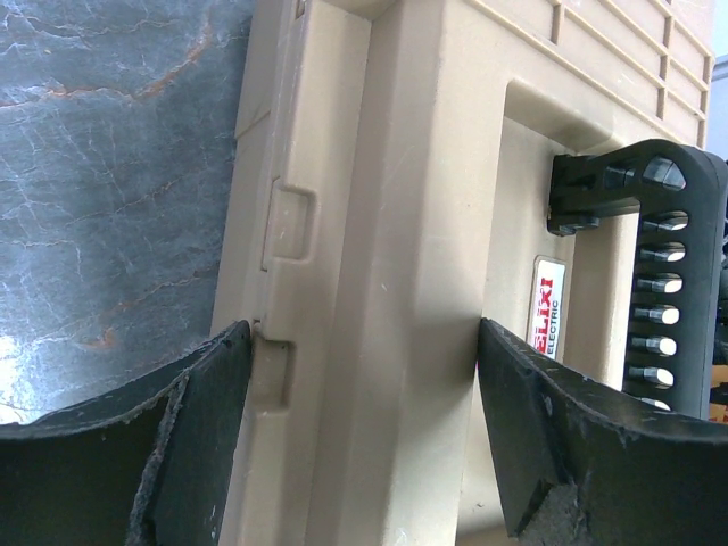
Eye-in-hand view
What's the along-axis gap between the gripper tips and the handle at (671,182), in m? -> 0.035 meters
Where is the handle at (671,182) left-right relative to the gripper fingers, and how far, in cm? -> right 10.1 centimeters
